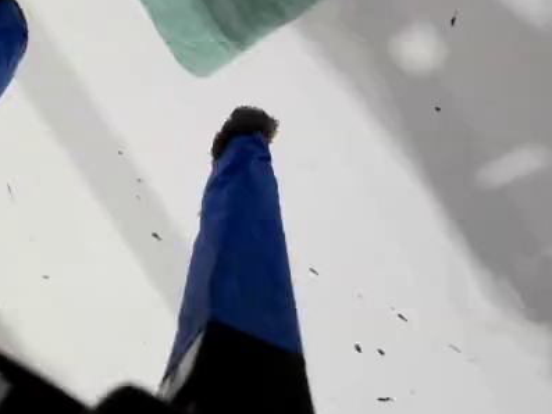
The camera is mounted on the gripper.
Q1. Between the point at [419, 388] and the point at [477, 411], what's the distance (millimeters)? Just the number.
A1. 21

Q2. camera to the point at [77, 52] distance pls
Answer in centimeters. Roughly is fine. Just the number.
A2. 24

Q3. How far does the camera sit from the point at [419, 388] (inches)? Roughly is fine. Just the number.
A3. 11

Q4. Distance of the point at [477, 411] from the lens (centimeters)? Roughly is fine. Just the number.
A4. 26

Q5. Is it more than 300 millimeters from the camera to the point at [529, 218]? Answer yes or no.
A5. No.

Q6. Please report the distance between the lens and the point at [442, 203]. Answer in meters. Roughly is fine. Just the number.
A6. 0.22

